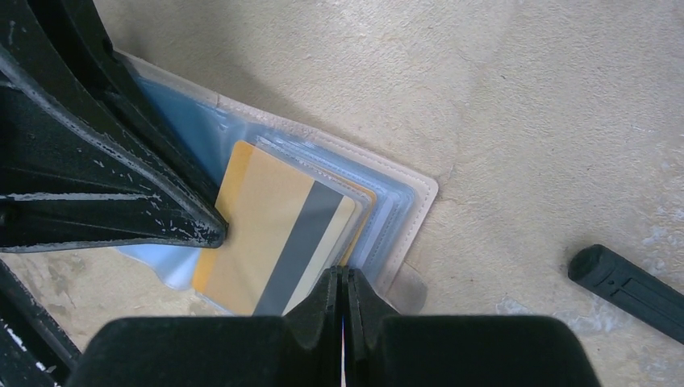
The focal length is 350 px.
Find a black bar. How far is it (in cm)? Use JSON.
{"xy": [625, 282], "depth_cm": 13.6}
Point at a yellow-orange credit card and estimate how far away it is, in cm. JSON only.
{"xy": [267, 218], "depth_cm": 15.0}
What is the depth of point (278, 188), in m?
0.146
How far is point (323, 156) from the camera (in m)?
0.157
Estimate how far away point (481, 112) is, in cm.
14.3
